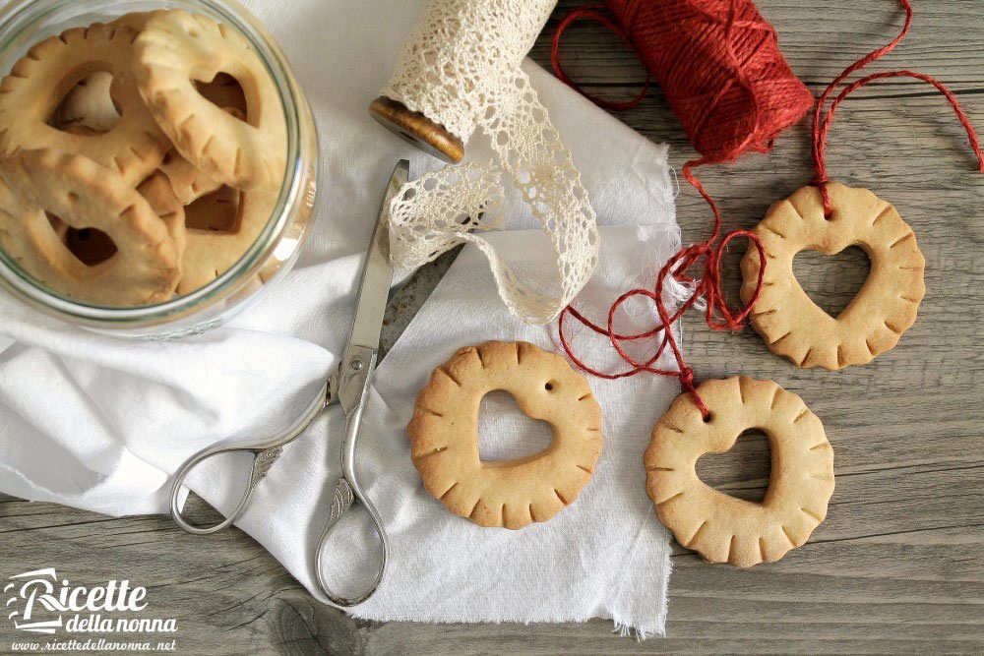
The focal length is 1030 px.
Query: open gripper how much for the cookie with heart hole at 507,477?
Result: approximately 2.8 in
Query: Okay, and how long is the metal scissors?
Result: approximately 6.2 in
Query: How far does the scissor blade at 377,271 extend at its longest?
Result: approximately 3.0 in
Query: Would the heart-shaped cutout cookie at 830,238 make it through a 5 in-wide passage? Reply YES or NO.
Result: YES
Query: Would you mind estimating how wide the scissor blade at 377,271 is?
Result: approximately 0.4 in
